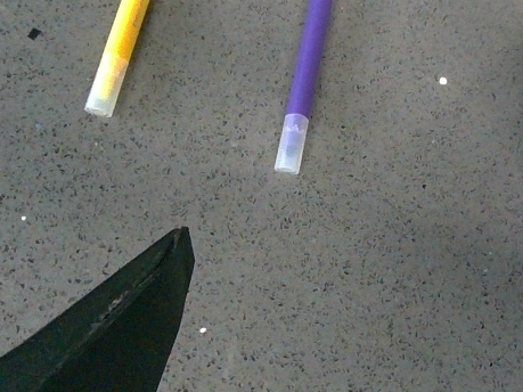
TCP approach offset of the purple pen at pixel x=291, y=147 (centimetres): 16.3
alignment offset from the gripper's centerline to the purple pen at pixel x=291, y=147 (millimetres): left: 32, down: 67
